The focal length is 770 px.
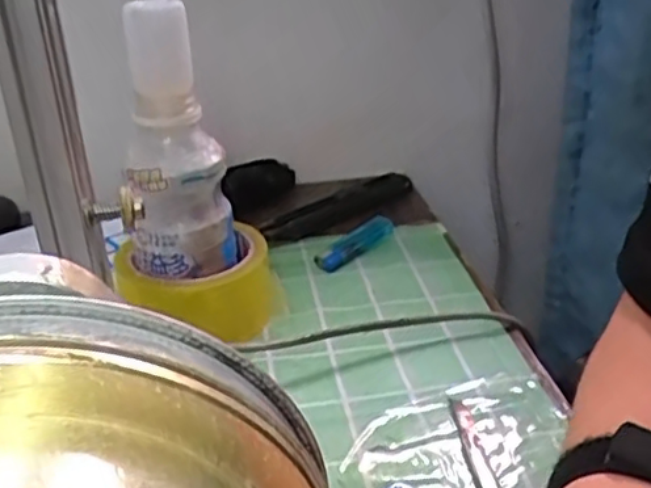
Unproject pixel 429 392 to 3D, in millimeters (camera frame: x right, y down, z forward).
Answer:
(60, 85, 437)

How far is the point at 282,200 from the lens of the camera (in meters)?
0.66

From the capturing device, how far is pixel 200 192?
456mm

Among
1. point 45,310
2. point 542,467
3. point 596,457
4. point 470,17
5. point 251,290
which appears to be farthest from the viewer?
point 470,17

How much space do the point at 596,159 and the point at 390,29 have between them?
0.21 meters

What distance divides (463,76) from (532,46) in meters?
0.07

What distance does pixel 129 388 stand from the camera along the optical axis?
13.9 cm

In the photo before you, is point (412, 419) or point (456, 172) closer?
point (412, 419)

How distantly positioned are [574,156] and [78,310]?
1.968ft

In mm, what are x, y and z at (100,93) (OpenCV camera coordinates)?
(-197, -132, 679)

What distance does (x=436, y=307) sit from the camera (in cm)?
52.5

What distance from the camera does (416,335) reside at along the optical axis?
48.7 cm

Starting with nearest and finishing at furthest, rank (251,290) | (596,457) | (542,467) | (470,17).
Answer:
1. (596,457)
2. (542,467)
3. (251,290)
4. (470,17)

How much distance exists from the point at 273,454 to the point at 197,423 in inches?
0.68

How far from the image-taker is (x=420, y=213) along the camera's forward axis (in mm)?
646

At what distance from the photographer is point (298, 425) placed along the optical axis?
0.564 feet

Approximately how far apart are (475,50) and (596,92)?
0.353 ft

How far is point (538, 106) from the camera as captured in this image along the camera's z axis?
0.71 meters

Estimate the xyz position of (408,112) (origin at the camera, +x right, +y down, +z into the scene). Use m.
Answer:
(0.078, -0.123, 0.712)

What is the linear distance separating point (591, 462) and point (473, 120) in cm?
47.6

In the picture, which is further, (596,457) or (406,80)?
(406,80)

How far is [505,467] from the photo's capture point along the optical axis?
1.263 feet

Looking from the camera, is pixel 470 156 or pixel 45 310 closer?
pixel 45 310
